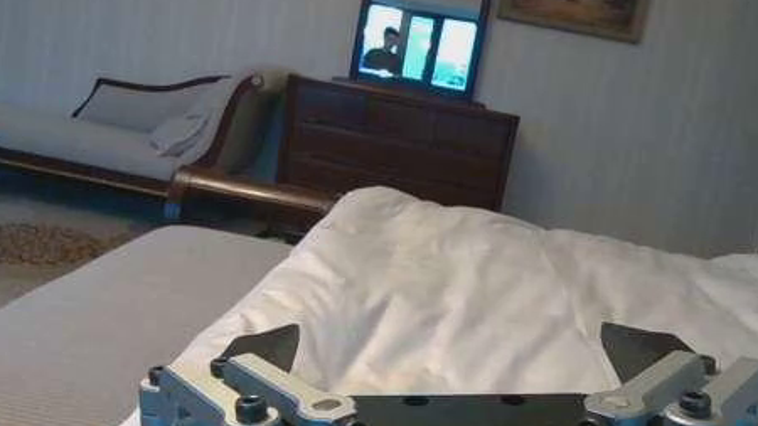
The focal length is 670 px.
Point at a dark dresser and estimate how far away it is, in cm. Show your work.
Pixel: (354, 135)
Opposite edges: (286, 130), (510, 156)
Size in pixels = sqrt((510 - 286)^2 + (156 - 130)^2) = 226 px
True size: about 112.8 cm
Distance from the camera = focal length * true size / size in pixels = 670 * 112.8 / 226 = 334.4 cm
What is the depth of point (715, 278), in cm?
151.5
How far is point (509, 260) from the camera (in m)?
1.308
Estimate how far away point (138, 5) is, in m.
3.756
